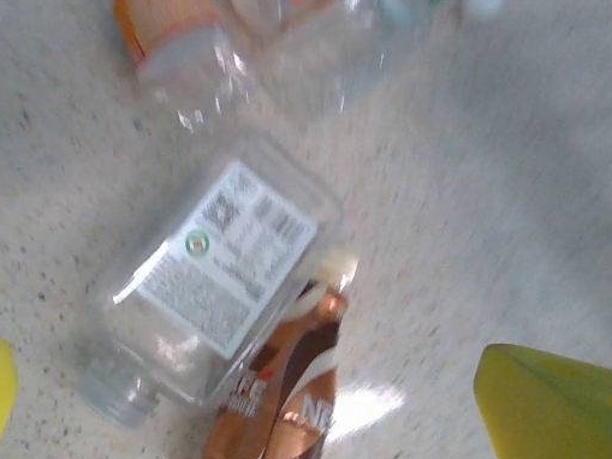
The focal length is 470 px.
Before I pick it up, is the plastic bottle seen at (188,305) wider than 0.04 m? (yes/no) Yes
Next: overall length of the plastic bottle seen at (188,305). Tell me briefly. close to 0.188 m
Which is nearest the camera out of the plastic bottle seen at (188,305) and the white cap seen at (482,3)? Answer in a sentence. I'd say the plastic bottle.
